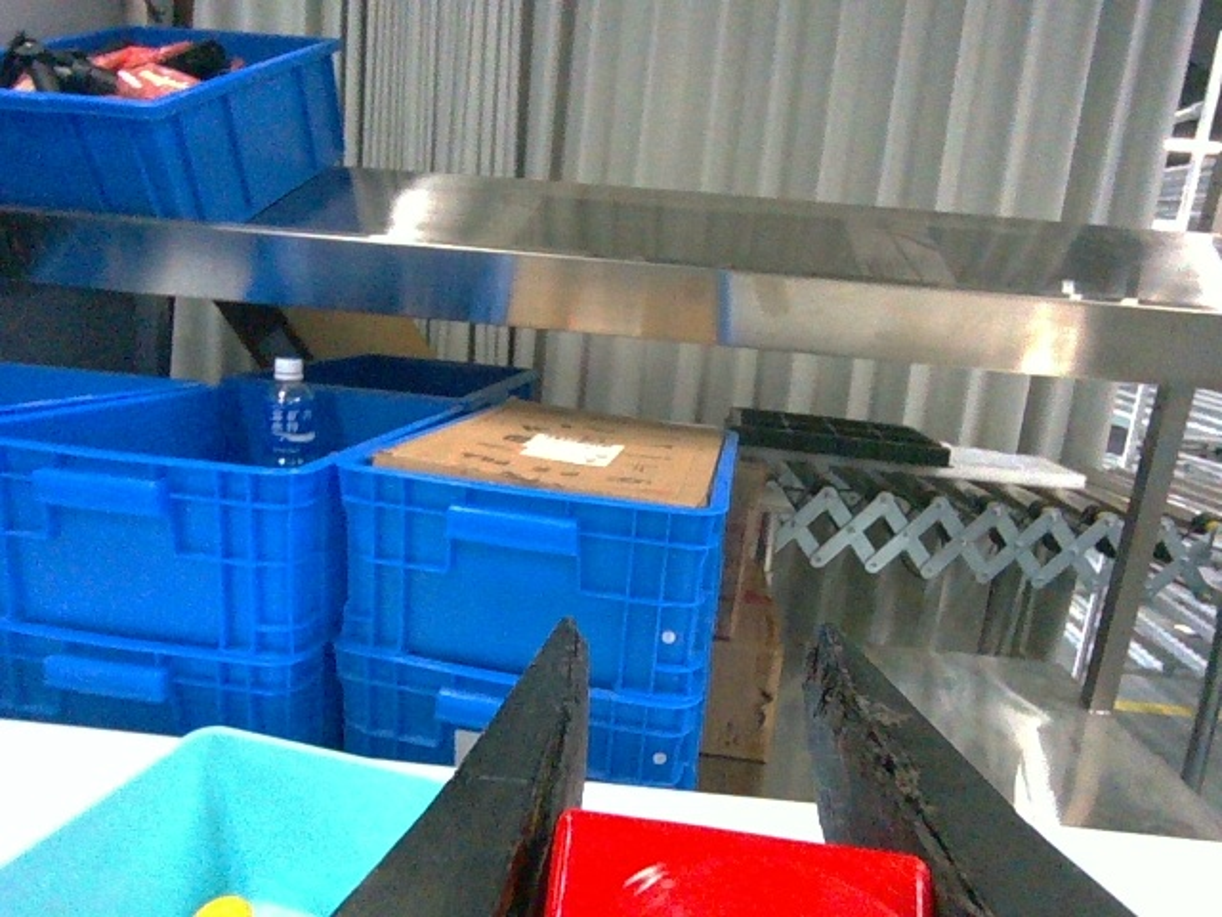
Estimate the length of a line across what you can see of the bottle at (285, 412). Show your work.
Actual size ≈ 5.3 cm
Edges: (266, 413), (313, 411)
Size in the image = √((313 − 266)² + (413 − 411)²) = 47 px
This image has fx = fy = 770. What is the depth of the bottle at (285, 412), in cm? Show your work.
Distance from the camera = focal length × actual size ÷ size in the image = 770 × 5.3 ÷ 47 = 86.8 cm
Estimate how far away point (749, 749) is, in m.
1.049
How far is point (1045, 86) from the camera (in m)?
1.876
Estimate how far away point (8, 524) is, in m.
0.618
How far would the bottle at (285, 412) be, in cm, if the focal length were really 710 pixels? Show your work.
Distance from the camera = focal length × actual size ÷ size in the image = 710 × 5.3 ÷ 47 = 80.1 cm
